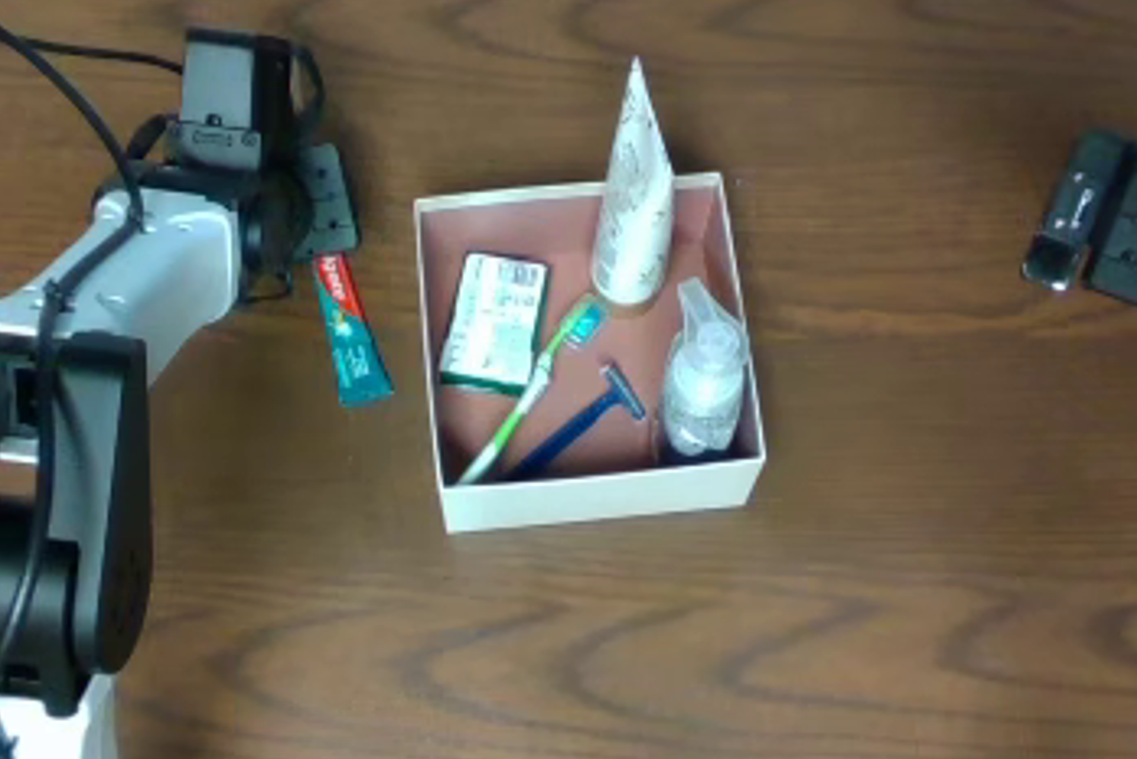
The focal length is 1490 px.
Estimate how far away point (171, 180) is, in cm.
72.3
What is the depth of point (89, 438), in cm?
52.6
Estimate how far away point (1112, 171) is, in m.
0.64
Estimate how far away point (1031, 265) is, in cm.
64.5
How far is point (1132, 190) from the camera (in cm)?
61.5
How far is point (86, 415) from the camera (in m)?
0.53
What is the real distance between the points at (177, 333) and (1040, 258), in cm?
38.0
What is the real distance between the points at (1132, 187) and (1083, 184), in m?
0.03
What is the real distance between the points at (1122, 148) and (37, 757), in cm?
51.2
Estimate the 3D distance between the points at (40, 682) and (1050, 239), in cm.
45.4
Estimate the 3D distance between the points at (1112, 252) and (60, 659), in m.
0.45
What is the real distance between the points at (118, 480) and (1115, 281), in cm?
40.9
